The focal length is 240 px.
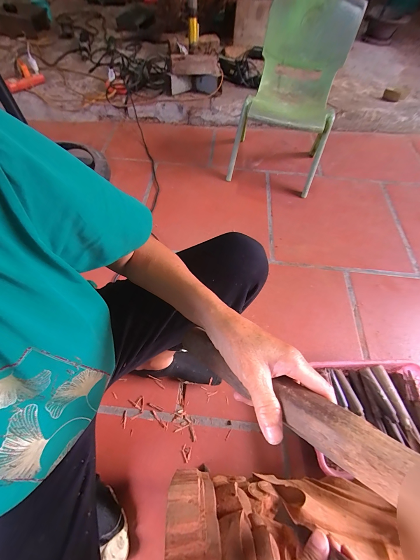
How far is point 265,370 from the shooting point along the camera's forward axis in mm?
221

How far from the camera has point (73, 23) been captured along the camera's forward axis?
1581 millimetres

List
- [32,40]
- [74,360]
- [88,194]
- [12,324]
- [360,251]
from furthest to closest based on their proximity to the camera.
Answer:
[32,40]
[360,251]
[74,360]
[88,194]
[12,324]

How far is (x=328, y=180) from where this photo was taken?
1132 millimetres

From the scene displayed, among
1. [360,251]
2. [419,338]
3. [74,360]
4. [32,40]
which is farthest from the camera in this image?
[32,40]

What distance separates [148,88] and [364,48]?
186.3 centimetres

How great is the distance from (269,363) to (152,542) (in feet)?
1.817

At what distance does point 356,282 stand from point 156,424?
778mm

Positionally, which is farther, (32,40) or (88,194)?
(32,40)

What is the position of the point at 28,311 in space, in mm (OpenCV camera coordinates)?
(-159, 29, 200)

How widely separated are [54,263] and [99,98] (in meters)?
1.321

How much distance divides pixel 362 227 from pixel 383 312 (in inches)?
13.64

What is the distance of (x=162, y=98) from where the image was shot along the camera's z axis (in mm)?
1185

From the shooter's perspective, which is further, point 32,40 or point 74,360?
point 32,40

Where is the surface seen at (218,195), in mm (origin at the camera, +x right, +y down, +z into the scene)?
(32, -356, 1029)

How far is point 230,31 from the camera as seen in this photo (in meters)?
1.538

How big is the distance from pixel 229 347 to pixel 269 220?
2.690 feet

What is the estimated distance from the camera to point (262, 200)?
40.50 inches

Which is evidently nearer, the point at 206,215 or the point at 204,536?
the point at 204,536

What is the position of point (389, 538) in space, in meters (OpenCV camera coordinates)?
(0.244, 0.353, 0.313)

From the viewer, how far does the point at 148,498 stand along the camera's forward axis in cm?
49.2

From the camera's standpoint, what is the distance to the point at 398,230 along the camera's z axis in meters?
0.968

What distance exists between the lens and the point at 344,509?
0.348 metres
